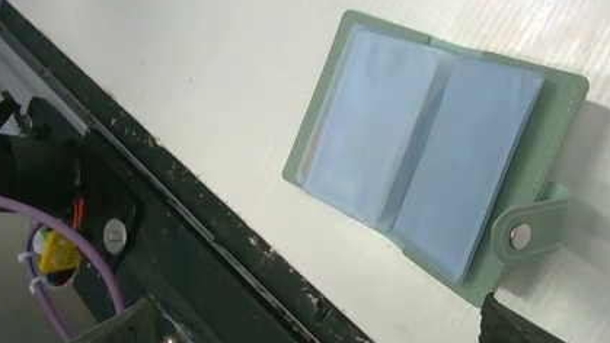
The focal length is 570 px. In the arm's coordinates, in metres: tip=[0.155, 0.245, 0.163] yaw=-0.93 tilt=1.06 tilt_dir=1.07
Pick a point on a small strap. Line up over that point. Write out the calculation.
Small strap: pixel (543, 217)
Going straight down, the gripper lands at: (513, 294)
Gap right in the image ≈ 0.029 m
Gap up in the image ≈ 0.032 m
Image right, in the arm's axes = (cos(yaw), sin(yaw)) = (cos(-0.93), sin(-0.93)) = (0.598, -0.802)
Image up, in the arm's axes = (-sin(yaw), cos(yaw)) = (0.802, 0.598)
Move = gap right · image right + gap up · image up = 0.029 · (0.598, -0.802) + 0.032 · (0.802, 0.598) = (0.043, -0.004) m
Target = tip + move = (0.155, 0.245) + (0.043, -0.004) = (0.198, 0.241) m
Length of the move = √(0.043² + (-0.004)²) = 0.043 m
Lined up to begin with (within 0.02 m)? 0.043 ≥ 0.02, so no
